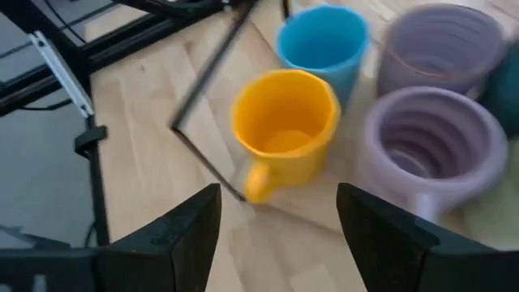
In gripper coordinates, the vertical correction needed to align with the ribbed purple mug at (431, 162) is 3.7 cm down.
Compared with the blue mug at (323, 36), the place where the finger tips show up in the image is lower.
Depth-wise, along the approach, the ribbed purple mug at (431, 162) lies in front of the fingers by 11.3 cm.
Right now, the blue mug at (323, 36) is 23.6 cm from the gripper tips.
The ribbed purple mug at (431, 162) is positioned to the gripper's right.
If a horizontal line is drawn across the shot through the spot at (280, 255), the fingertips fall above it.
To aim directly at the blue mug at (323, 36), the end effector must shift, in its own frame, up.
